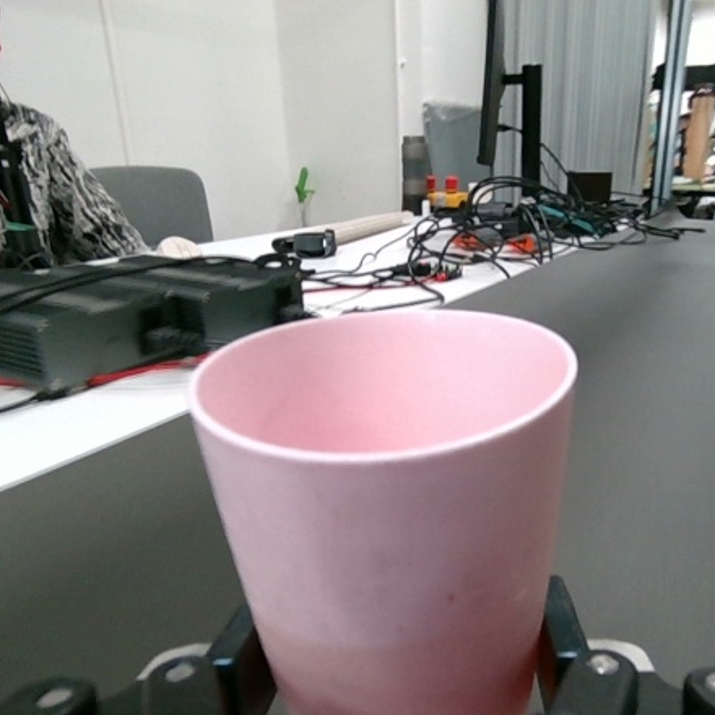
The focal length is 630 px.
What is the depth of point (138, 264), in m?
0.618
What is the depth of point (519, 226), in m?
1.190
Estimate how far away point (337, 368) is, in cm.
14.3
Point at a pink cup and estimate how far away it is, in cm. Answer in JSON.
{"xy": [408, 592], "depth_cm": 9.7}
